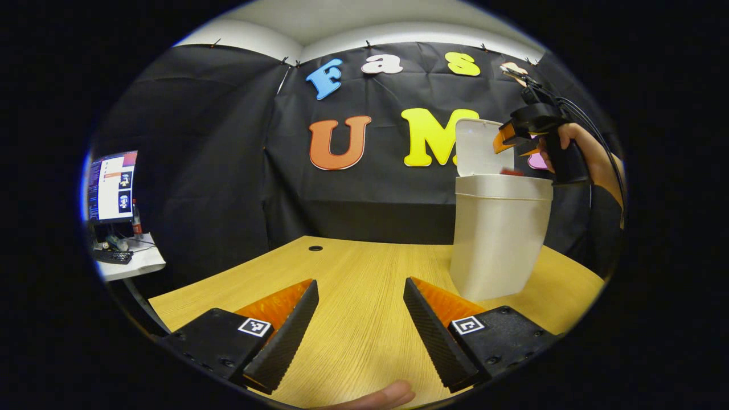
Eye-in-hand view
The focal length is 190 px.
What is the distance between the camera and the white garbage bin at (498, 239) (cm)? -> 24.6
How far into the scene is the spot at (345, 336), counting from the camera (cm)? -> 21.5
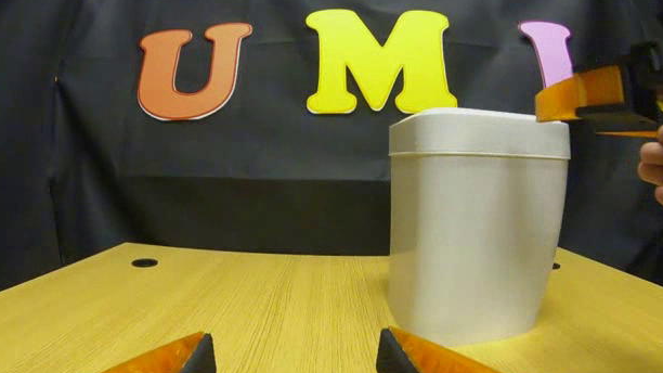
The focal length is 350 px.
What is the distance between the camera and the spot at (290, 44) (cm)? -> 74.9
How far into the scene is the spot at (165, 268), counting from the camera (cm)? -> 55.1
